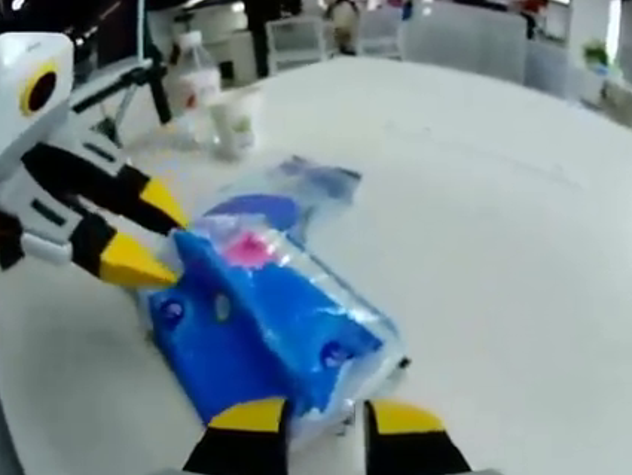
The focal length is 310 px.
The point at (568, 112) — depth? Roughly 549 mm
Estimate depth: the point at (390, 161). Roughly 351 mm
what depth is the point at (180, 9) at Roughly 3841 mm
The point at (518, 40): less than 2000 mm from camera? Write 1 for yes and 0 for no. 1
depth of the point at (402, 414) Roughly 81 mm
